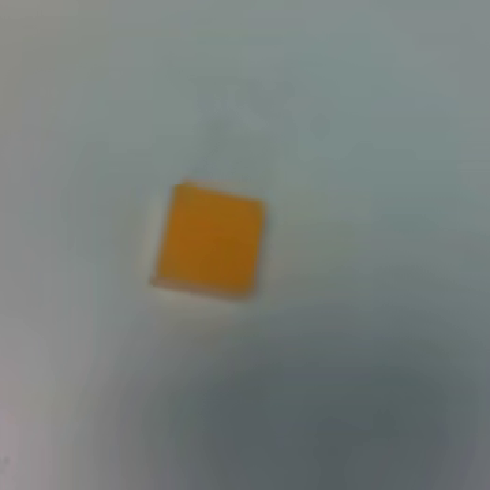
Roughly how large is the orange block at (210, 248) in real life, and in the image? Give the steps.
Actual size ≈ 4.3 cm
Edges: (202, 290), (222, 192)
Size in pixels = √((222 − 202)² + (290 − 192)²) = 100 px
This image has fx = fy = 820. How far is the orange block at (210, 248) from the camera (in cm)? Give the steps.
Depth = focal length × actual size / size in pixels = 820 × 4.3 / 100 = 35.3 cm
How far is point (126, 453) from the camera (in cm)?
34.9
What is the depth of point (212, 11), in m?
0.419
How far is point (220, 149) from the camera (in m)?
0.399
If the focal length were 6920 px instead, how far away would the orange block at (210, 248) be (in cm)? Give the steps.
Depth = focal length × actual size / size in pixels = 6920 × 4.3 / 100 = 297.6 cm
